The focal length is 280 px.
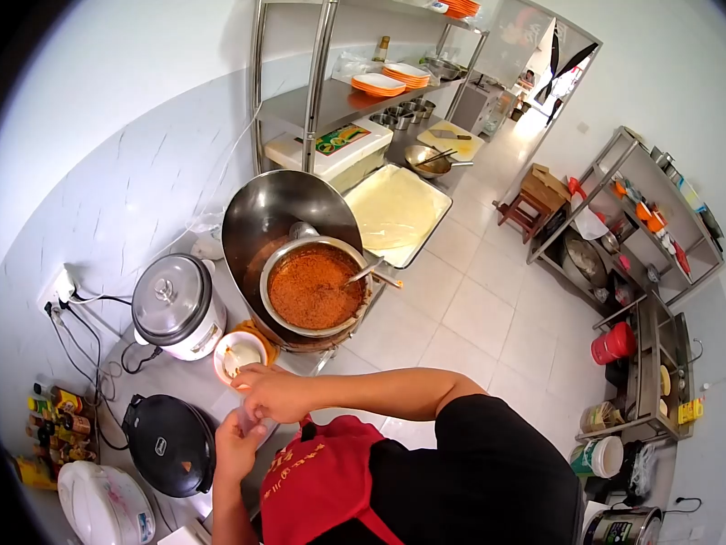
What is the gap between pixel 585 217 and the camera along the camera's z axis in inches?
67.46

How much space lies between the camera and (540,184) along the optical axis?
1.996 metres

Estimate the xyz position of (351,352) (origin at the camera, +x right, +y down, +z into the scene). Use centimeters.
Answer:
(-6.9, 45.6, 156.3)

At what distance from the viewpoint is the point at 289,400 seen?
356mm

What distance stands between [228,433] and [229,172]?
80.6cm

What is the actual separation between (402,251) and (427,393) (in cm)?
64.3

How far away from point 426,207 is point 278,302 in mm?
720

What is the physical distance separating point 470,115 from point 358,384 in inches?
119.65

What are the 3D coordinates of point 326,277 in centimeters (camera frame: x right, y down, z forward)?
(-9.7, 1.4, 73.1)

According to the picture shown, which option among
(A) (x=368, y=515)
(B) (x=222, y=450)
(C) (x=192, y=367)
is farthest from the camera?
(C) (x=192, y=367)

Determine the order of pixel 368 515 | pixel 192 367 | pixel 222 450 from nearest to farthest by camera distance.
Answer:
pixel 368 515 < pixel 222 450 < pixel 192 367

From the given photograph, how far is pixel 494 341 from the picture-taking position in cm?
180.0

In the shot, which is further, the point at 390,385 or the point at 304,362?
the point at 304,362

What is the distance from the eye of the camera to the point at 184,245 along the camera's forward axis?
0.833 m

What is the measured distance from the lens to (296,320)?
0.651 m

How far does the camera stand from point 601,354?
176.9 centimetres

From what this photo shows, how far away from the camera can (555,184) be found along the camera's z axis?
6.325ft

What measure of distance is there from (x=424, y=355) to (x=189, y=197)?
4.851 ft

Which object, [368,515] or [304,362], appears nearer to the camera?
[368,515]

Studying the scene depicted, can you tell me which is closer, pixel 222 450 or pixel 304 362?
pixel 222 450

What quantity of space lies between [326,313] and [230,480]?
0.446m

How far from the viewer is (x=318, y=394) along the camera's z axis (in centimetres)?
35.8

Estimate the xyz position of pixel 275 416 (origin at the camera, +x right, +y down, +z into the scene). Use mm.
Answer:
(-133, 206, 354)
